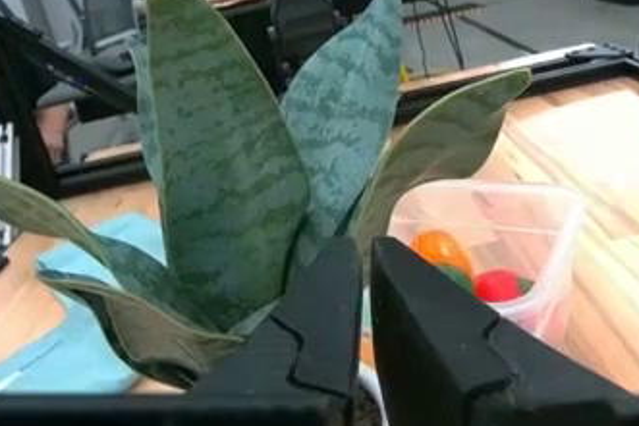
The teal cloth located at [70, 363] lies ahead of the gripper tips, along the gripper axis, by 0.255 m.
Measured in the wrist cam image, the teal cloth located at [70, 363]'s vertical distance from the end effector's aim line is 0.230 m down.
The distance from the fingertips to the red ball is 0.255 m.
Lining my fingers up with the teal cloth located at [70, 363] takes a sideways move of 0.176 m to the left.
